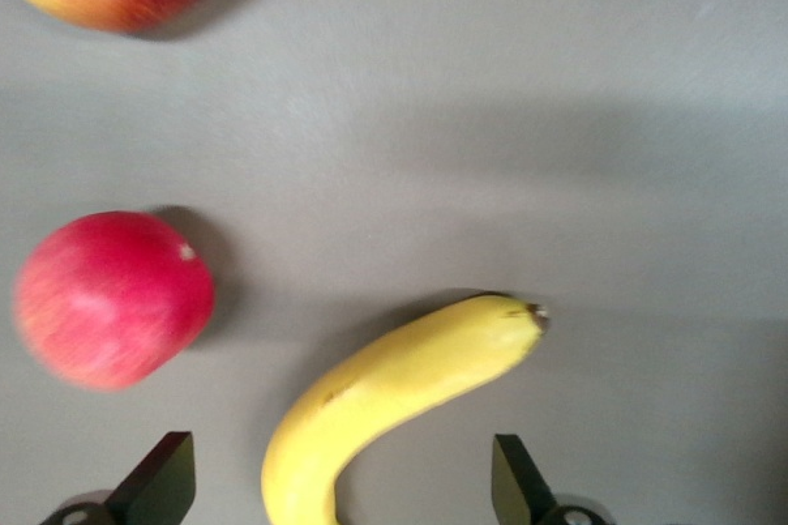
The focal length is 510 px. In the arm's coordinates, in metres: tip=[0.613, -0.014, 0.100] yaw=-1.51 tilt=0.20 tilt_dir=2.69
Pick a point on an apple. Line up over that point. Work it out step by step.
Apple: at (114, 293)
Spot straight below the gripper: (368, 358)
Offset right in the picture ~ -0.095 m
Offset up in the picture ~ 0.045 m
Picture right, in the arm's axes = (cos(yaw), sin(yaw)) = (cos(-1.51), sin(-1.51)) = (0.061, -0.998)
Picture up, in the arm's axes = (-sin(yaw), cos(yaw)) = (0.998, 0.061)
Move = offset right * picture right + offset up * picture up = -0.095 * (0.061, -0.998) + 0.045 * (0.998, 0.061) = (0.039, 0.098) m
Goal = tip + move = (0.613, -0.014) + (0.039, 0.098) = (0.652, 0.084) m
Length of the move = sqrt(0.039**2 + 0.098**2) = 0.105 m
Already lined up (within 0.02 m)? 0.105 >= 0.02, so no
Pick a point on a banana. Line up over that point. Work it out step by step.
Banana: at (467, 342)
Spot straight below the gripper: (368, 358)
Offset right in the picture ~ 0.046 m
Offset up in the picture ~ 0.011 m
Picture right, in the arm's axes = (cos(yaw), sin(yaw)) = (cos(-1.51), sin(-1.51)) = (0.061, -0.998)
Picture up, in the arm's axes = (-sin(yaw), cos(yaw)) = (0.998, 0.061)
Move = offset right * picture right + offset up * picture up = 0.046 * (0.061, -0.998) + 0.011 * (0.998, 0.061) = (0.014, -0.045) m
Goal = tip + move = (0.613, -0.014) + (0.014, -0.045) = (0.627, -0.059) m
Length of the move = sqrt(0.014**2 + (-0.045)**2) = 0.047 m
Already lined up (within 0.02 m)? 0.047 >= 0.02, so no
